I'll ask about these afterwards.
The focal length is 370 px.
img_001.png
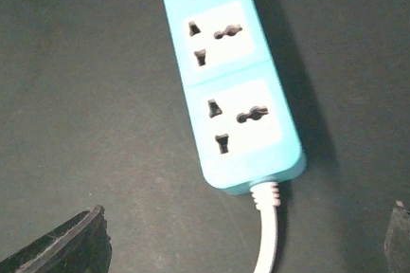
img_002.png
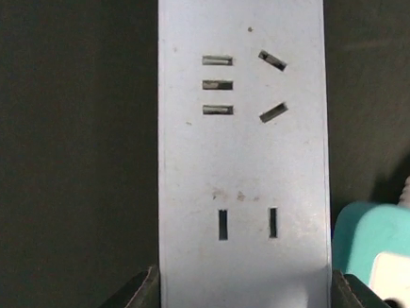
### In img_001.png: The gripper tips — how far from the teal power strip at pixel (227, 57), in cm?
About 11.7 cm straight-line.

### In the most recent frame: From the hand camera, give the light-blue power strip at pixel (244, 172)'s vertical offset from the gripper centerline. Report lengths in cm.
Target offset 3.1 cm up.

